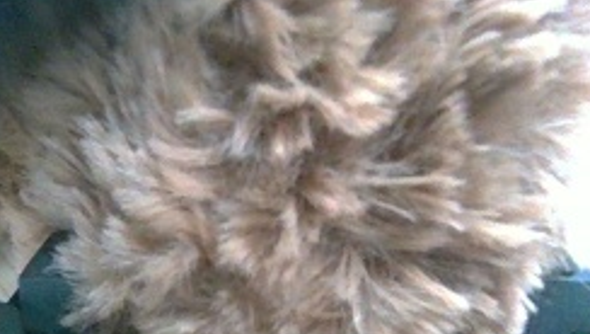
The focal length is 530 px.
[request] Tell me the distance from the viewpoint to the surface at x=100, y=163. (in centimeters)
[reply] Approximately 6.6 cm.
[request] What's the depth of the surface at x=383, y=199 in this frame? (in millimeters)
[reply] Approximately 65 mm.
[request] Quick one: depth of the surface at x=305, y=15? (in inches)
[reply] Approximately 2.5 in.
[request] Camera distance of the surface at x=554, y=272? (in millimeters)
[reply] Approximately 72 mm.
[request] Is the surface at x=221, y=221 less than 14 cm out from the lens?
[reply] Yes.
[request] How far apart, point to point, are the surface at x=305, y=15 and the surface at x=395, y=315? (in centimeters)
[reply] Approximately 3.8 cm.
